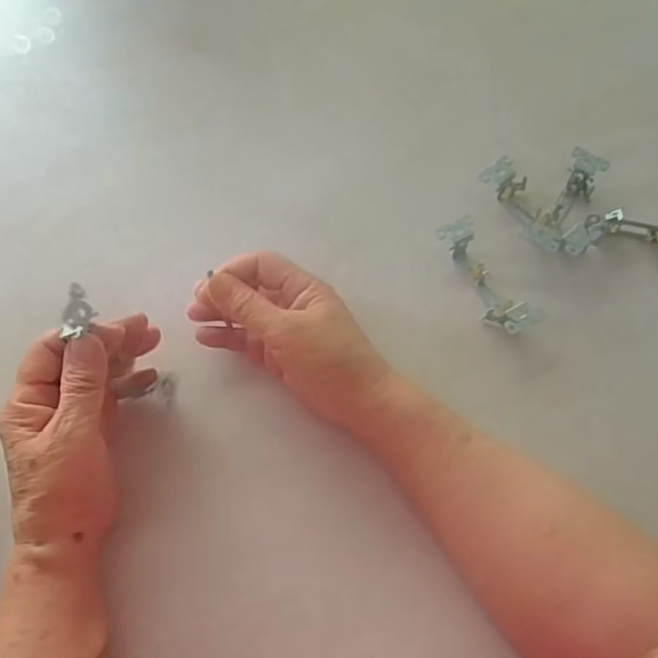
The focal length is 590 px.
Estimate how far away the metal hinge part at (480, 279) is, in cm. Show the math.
Edge pixels: (445, 226), (519, 333)
Actual size ≈ 10.2 cm
Size in the image = √((519 - 445)² + (333 - 226)²) = 130 px
Depth = focal length × actual size / size in the image = 590 × 10.2 / 130 = 46.3 cm
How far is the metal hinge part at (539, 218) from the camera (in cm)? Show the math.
Edge pixels: (499, 158), (580, 255)
Actual size ≈ 10.3 cm
Size in the image = √((580 - 499)² + (255 - 158)²) = 126 px
Depth = focal length × actual size / size in the image = 590 × 10.3 / 126 = 48.2 cm
